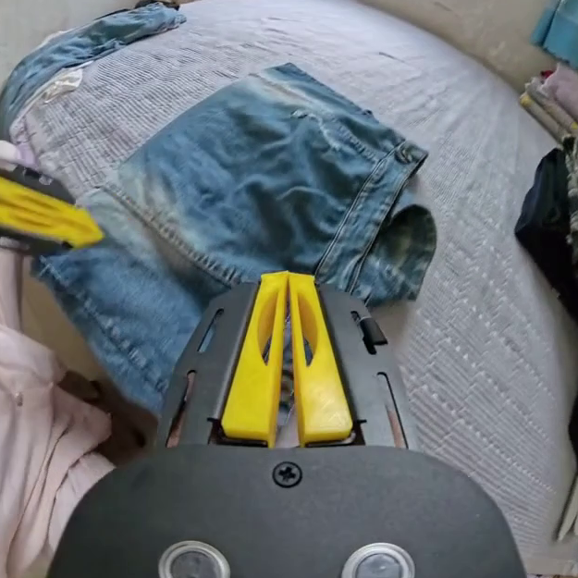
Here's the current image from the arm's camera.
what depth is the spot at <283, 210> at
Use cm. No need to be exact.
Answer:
28 cm
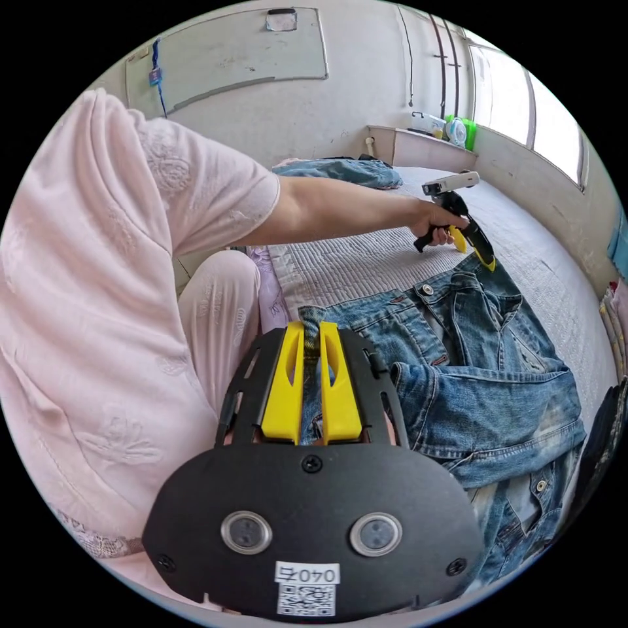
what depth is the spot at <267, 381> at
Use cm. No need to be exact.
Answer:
8 cm
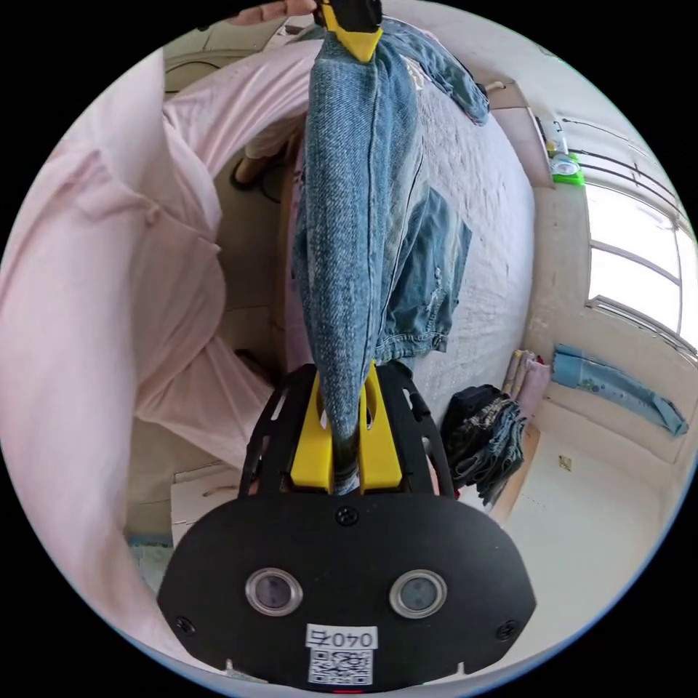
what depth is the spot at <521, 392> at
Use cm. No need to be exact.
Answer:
135 cm
